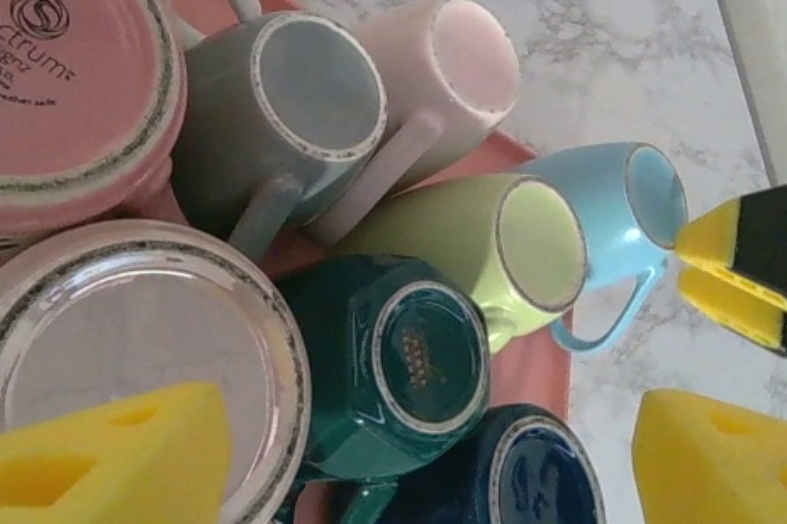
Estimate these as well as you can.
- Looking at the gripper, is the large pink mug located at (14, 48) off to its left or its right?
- Left.
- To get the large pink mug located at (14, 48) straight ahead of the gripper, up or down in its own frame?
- Up.
